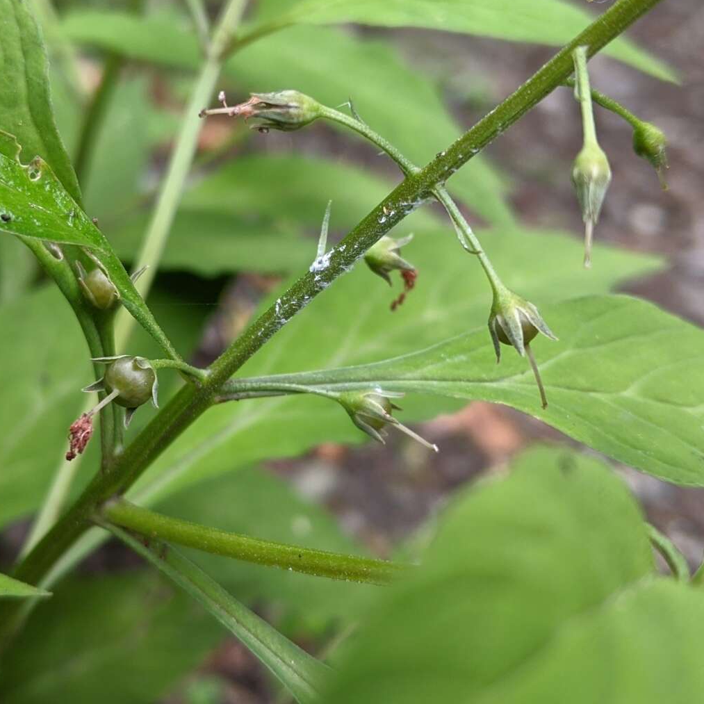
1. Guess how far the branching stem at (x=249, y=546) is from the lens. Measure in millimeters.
I'd say 126 mm.
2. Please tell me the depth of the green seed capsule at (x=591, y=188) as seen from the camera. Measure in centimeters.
Depth: 11 cm.
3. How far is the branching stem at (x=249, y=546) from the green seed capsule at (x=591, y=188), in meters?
approx 0.05 m
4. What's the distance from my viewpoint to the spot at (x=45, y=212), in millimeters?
118 mm, roughly.
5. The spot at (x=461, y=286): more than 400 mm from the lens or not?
nope
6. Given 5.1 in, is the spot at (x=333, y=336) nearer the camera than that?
nope
